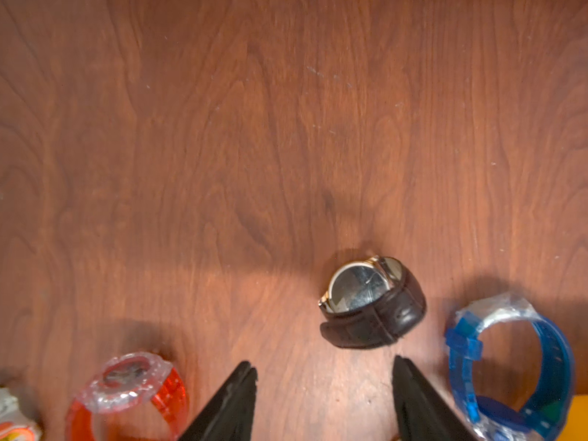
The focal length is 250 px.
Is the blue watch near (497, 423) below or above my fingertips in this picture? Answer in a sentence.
The blue watch near (497, 423) appears below the fingertips in the picture.
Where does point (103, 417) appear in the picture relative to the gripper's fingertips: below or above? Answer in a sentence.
In the picture, point (103, 417) is below the gripper's fingertips.
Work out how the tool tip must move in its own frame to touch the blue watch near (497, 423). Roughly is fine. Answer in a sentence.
The hand-frame displacement from the fingertips to the blue watch near (497, 423) is 10 centimeters right, 7 centimeters down and 2 centimeters forward.
